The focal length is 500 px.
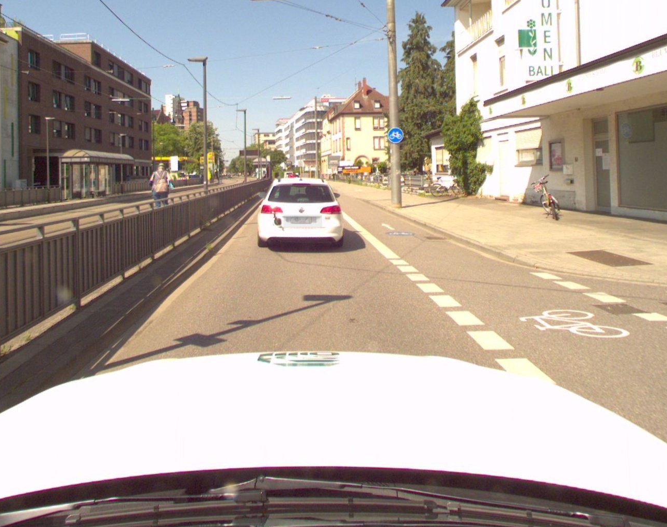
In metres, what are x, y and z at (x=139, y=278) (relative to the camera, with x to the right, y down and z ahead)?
(-2.71, 0.21, 6.91)

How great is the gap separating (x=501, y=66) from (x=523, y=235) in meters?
11.5

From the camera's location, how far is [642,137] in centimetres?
1278

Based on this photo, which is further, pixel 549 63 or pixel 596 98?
pixel 549 63

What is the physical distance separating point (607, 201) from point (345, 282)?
1048 cm

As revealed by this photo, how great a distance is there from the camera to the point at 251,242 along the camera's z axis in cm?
1128

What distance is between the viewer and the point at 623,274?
7.79 m

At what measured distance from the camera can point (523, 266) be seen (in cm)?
838

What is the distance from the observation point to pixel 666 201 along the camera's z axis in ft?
40.5

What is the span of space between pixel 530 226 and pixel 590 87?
11.7 feet

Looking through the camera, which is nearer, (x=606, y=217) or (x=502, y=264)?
(x=502, y=264)

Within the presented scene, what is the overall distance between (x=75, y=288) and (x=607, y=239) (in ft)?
31.5

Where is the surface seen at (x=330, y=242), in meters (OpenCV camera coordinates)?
(-0.09, -0.41, 9.34)

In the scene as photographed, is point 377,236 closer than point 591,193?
Yes

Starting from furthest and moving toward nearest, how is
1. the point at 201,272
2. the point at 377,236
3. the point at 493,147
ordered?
the point at 493,147, the point at 377,236, the point at 201,272

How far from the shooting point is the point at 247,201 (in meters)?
25.1

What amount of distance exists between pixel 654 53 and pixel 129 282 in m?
9.56

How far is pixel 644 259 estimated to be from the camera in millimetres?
8509

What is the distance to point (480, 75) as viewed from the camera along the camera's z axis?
72.6 feet

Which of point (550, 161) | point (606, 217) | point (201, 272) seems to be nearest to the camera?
point (201, 272)

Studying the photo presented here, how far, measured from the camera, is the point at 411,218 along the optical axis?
16.6m

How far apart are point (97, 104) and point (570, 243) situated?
58.7 m

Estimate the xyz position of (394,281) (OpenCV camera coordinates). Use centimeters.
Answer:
(84, 21, 742)
